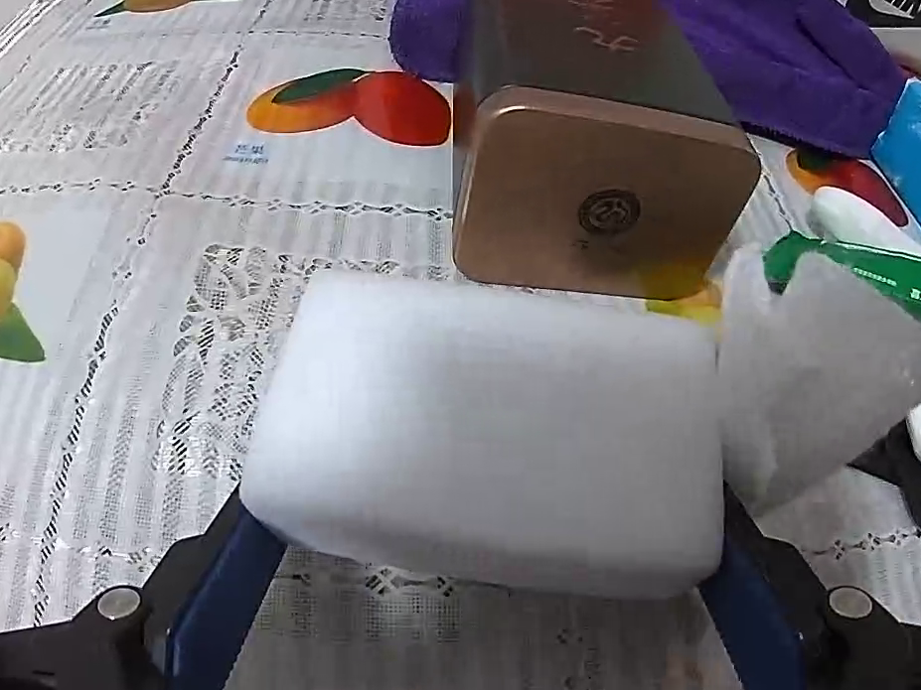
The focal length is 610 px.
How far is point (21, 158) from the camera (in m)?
0.18
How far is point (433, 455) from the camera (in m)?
0.09
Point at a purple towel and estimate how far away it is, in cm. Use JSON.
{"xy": [804, 74], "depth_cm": 25.6}
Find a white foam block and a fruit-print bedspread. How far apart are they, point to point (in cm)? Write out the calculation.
White foam block: pixel (440, 428), depth ≈ 9.7 cm
Fruit-print bedspread: pixel (9, 388), depth ≈ 12.9 cm
Offset across the image ≈ 12.2 cm
Depth offset = 12.9 − 9.7 = 3.2 cm
Total distance = √(offset across the image² + depth offset²) = √(12.2² + 3.2²) = 12.6 cm
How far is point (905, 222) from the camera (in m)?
0.26
